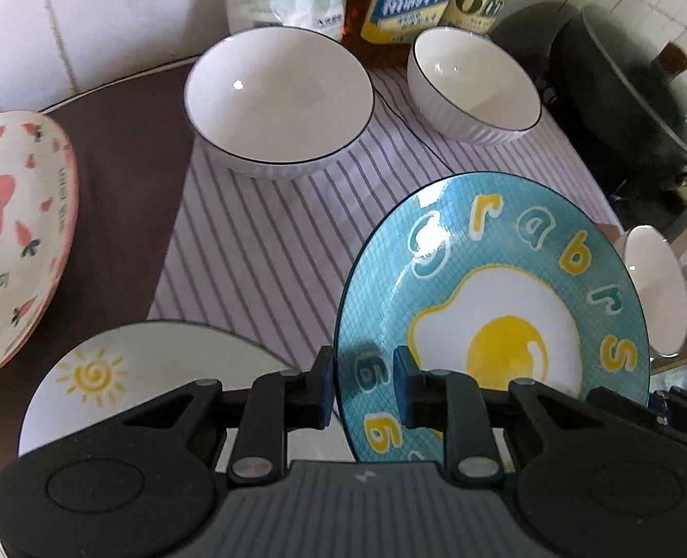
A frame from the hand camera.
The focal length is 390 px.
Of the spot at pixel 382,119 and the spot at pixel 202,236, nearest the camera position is the spot at pixel 202,236.
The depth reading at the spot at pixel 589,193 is 35.1 cm.
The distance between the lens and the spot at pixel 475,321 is 18.6 cm.
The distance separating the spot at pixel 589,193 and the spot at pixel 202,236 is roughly 38.2 cm.
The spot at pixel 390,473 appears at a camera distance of 6.2 cm.
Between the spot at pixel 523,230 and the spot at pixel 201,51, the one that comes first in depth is the spot at pixel 523,230.
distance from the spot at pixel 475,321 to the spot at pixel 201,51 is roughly 30.1 cm
